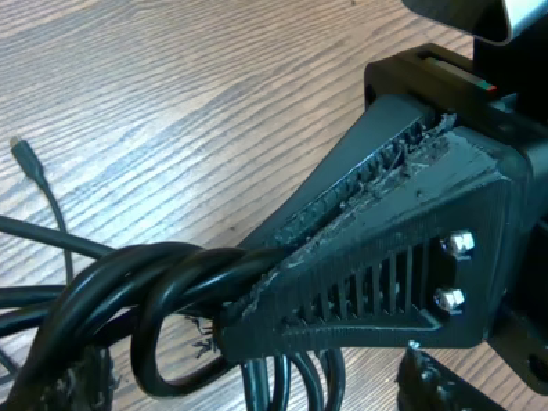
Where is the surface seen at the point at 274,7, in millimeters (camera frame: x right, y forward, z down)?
(0, 380, -166)

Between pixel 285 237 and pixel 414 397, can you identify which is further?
pixel 285 237

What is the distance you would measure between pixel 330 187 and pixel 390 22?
350mm

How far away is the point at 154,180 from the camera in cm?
32.3

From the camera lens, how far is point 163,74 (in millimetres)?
340

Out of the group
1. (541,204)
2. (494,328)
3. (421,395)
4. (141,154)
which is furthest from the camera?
(141,154)

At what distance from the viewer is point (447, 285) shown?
4.56 inches

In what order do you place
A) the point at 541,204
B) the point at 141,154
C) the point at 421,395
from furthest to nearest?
the point at 141,154
the point at 541,204
the point at 421,395

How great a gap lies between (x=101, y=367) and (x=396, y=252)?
0.069 m

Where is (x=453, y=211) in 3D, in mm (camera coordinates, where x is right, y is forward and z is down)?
(40, 101, 1)

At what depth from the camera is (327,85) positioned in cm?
38.1

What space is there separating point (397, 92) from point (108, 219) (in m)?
0.234

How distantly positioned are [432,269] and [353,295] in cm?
2.2

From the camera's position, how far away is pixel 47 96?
0.311 m

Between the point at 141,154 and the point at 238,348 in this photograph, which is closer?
the point at 238,348

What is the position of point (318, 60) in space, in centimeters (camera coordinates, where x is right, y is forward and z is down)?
(3.8, 38.3, -12.3)

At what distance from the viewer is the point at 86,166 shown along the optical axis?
1.018ft

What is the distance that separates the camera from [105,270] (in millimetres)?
94

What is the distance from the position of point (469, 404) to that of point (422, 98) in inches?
3.27

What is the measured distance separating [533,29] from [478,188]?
0.048 metres

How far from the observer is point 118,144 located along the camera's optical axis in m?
0.320

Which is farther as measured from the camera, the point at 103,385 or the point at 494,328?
the point at 494,328

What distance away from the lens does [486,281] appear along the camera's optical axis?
11.4 cm
